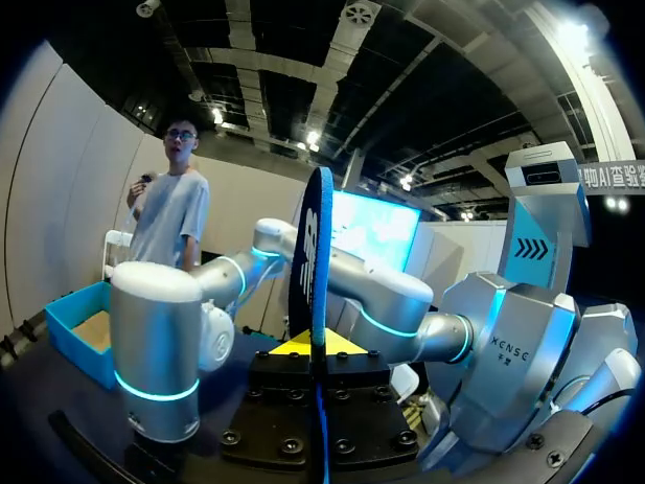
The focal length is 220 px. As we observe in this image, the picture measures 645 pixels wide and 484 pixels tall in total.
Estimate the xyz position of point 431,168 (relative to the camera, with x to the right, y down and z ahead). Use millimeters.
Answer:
(3039, -2054, 5413)

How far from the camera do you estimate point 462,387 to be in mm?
354

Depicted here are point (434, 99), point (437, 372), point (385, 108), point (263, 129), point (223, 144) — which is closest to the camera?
point (437, 372)

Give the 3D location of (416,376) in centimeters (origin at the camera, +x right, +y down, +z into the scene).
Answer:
(54.2, 76.9, 101.2)

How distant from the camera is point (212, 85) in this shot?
404.8cm

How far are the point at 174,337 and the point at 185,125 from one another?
1060 millimetres

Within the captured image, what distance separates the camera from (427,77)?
104.74 inches

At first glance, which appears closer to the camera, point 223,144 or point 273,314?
point 273,314

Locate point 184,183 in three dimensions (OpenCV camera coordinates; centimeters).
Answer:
(-66.6, -28.6, 89.3)

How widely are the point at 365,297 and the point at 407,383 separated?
101.9 centimetres

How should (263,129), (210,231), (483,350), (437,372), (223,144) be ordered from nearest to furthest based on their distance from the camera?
(483,350) < (437,372) < (210,231) < (263,129) < (223,144)

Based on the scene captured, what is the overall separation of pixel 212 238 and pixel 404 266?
193.7cm

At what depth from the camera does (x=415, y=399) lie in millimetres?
1850

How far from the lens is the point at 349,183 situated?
6.149 m

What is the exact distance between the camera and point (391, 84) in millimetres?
3165

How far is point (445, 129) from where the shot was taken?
373.5cm

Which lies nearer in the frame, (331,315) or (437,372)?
(437,372)

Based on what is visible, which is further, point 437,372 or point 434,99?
point 434,99

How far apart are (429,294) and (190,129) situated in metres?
1.148

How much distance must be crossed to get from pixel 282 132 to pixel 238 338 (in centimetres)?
637.3

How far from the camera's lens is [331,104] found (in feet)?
13.814

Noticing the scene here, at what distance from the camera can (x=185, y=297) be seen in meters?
0.154

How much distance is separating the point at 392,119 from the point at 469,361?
4966 mm
